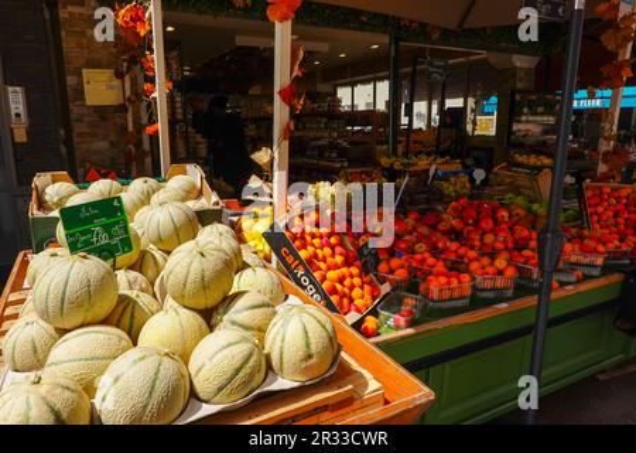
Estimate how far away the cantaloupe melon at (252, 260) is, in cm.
171.7
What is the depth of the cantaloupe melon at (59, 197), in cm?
240.4
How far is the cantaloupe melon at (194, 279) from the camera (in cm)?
128.4
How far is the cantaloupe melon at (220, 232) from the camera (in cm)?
170.8
